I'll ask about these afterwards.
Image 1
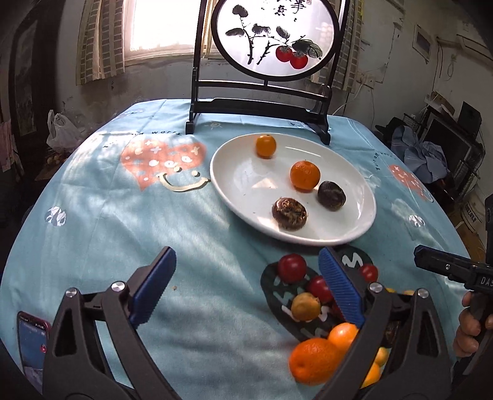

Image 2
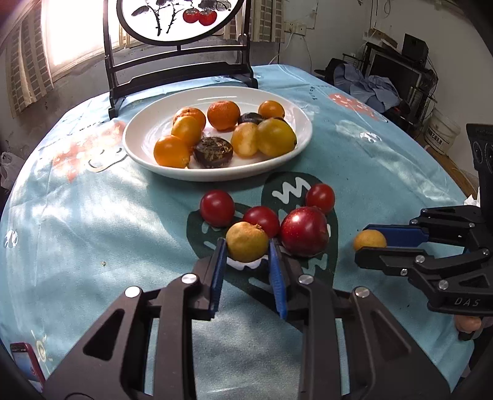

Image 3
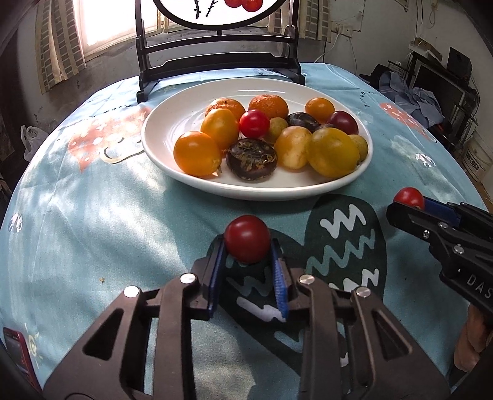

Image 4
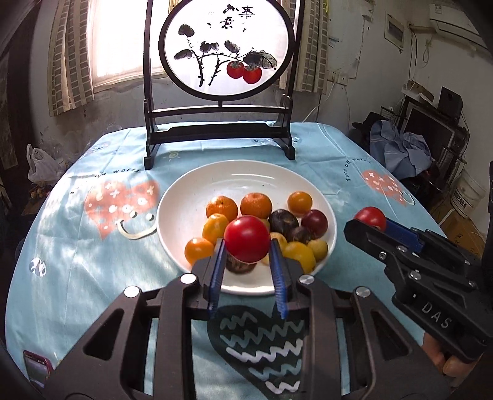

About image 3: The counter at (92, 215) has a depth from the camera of 5.2 inches.
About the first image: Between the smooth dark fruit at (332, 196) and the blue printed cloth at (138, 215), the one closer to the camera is the blue printed cloth.
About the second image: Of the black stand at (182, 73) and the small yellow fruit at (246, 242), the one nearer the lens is the small yellow fruit.
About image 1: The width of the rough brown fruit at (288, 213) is 1.7 inches.
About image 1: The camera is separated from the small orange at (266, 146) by 12.7 inches.
